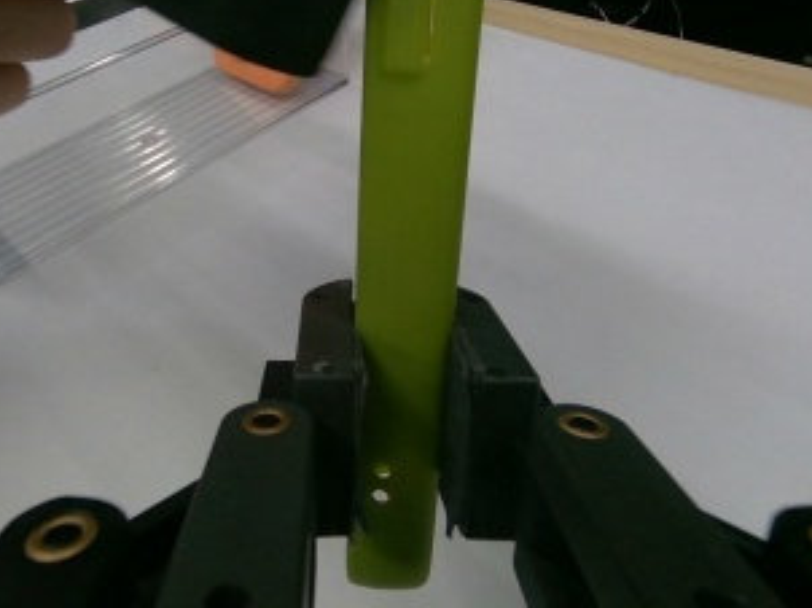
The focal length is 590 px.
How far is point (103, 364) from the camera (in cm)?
23.0
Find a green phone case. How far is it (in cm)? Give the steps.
Pixel: (412, 232)
Endpoints: (358, 271), (455, 277)
Size in the image = √((455 - 358)² + (277 - 271)²) = 97 px
Real size ≈ 1.4 cm
Depth = focal length · real size / size in the image = 590 · 1.4 / 97 = 8.5 cm
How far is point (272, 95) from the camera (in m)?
0.369
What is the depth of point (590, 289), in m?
0.232
